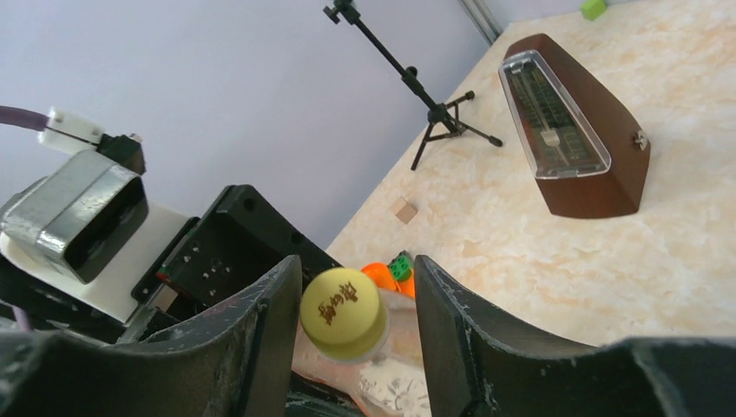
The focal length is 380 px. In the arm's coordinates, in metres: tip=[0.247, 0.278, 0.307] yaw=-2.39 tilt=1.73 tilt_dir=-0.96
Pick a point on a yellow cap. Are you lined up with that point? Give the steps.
Yellow cap: at (344, 314)
Spot straight below the gripper: below the picture
Gap right in the picture ≈ 0.000 m
Gap up in the picture ≈ -0.028 m (as if seen from straight overhead; perspective puts the point's pixel above the landing spot)
Picture right, in the arm's axes = (cos(yaw), sin(yaw)) = (cos(-2.39), sin(-2.39)) = (-0.731, -0.683)
Picture up, in the arm's axes = (-sin(yaw), cos(yaw)) = (0.683, -0.731)
Move = gap right × picture right + gap up × picture up = 0.000 × (-0.731, -0.683) + (-0.028) × (0.683, -0.731) = (-0.019, 0.020) m
Target = tip + move = (0.247, 0.278) + (-0.019, 0.020) = (0.228, 0.298) m
Distance to move = √((-0.019)² + 0.020²) = 0.028 m
Lined up (within 0.02 m)? 0.028 ≥ 0.02, so no
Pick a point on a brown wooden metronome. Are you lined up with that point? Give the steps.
Brown wooden metronome: at (583, 138)
Spot straight below the gripper: below the picture
Gap right in the picture ≈ 0.124 m
Gap up in the picture ≈ 0.216 m
Picture right, in the arm's axes = (cos(yaw), sin(yaw)) = (cos(-2.39), sin(-2.39)) = (-0.731, -0.683)
Picture up, in the arm's axes = (-sin(yaw), cos(yaw)) = (0.683, -0.731)
Move = gap right × picture right + gap up × picture up = 0.124 × (-0.731, -0.683) + 0.216 × (0.683, -0.731) = (0.057, -0.243) m
Target = tip + move = (0.247, 0.278) + (0.057, -0.243) = (0.304, 0.035) m
Distance to move = √(0.057² + (-0.243)²) = 0.250 m
Lined up (within 0.02 m)? 0.250 ≥ 0.02, so no
